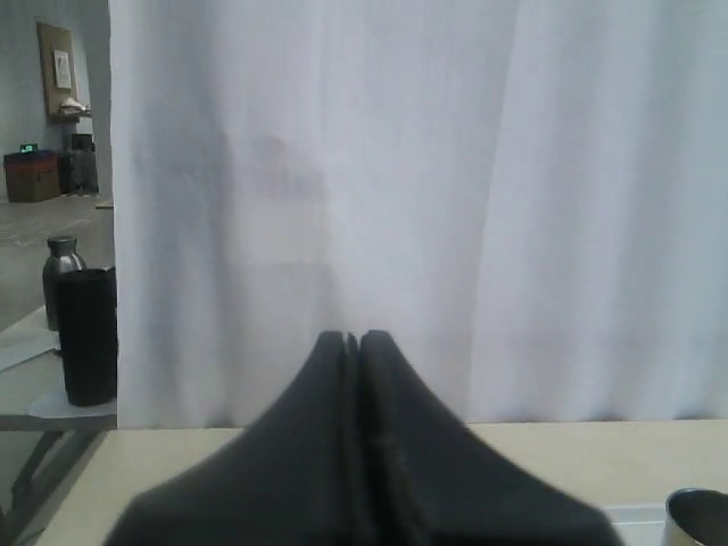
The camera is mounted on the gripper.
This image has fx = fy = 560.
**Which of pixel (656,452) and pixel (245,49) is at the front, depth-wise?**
Of pixel (656,452) and pixel (245,49), nearest the camera position is pixel (245,49).

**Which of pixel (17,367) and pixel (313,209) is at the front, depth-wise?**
Of pixel (17,367) and pixel (313,209), nearest the camera position is pixel (313,209).

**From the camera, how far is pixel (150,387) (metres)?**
In camera coordinates, pixel (150,387) has a depth of 0.673 m.

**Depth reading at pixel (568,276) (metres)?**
In camera coordinates, pixel (568,276) has a depth of 0.680 m.

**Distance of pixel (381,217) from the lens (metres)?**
Pixel (381,217) appears at a camera distance of 0.637 m.

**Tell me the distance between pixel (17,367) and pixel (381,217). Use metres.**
Measured point to point, pixel (17,367) and pixel (381,217) are 0.630 m apart.

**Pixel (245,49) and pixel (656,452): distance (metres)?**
The estimated distance from pixel (656,452) to pixel (245,49) is 0.664 m.

